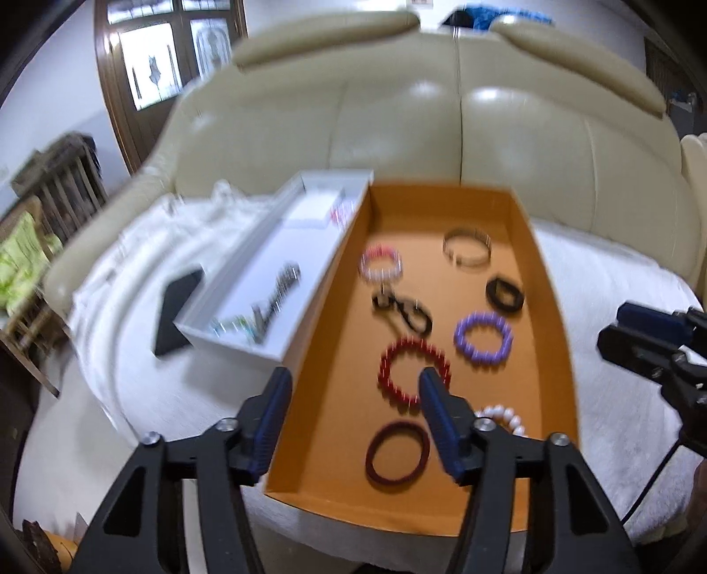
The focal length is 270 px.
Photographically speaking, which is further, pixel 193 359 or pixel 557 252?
pixel 557 252

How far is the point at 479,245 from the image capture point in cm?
31.4

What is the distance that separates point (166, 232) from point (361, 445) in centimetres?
48.8

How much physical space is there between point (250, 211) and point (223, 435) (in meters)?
0.47

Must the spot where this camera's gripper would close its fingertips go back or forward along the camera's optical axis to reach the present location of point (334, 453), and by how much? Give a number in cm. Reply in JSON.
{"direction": "forward", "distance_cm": 6.0}

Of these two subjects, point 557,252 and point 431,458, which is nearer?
point 431,458

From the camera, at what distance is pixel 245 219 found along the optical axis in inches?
17.38

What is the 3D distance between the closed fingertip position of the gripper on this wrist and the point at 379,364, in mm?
100

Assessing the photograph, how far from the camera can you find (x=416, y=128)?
1.322ft

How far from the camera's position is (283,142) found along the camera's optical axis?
0.46m

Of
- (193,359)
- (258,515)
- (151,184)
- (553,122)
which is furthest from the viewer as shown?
(151,184)

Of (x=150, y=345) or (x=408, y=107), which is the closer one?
(x=150, y=345)

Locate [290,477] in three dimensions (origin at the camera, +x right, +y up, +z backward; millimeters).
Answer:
(-45, -125, -162)

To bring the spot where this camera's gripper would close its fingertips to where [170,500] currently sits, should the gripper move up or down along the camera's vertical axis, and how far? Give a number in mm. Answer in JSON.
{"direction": "down", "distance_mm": 22}

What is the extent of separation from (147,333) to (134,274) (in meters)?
0.14

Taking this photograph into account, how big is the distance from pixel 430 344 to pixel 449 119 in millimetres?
419

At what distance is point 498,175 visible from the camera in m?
0.38

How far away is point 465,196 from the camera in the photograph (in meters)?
0.32

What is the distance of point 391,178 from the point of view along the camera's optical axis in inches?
17.01

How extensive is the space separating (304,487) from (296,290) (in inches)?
8.11

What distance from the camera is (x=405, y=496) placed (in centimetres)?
16.0

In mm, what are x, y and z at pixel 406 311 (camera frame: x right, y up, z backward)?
(52, -8, -261)

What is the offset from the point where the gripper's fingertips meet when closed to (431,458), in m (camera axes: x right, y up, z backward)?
(0.059, -0.083, -0.045)

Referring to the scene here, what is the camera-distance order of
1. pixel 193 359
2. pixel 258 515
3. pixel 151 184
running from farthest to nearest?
pixel 151 184 → pixel 193 359 → pixel 258 515

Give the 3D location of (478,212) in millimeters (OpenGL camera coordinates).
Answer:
(173, 126, -334)

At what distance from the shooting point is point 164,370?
0.26 metres

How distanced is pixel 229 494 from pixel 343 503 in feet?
0.51
